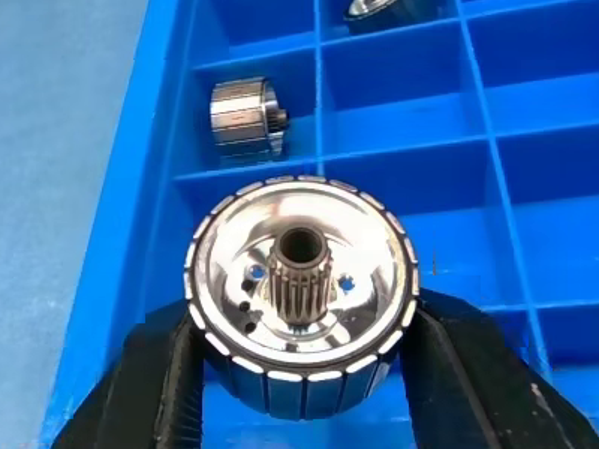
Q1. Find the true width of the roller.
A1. 3.6 cm

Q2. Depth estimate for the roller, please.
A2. 9.0 cm

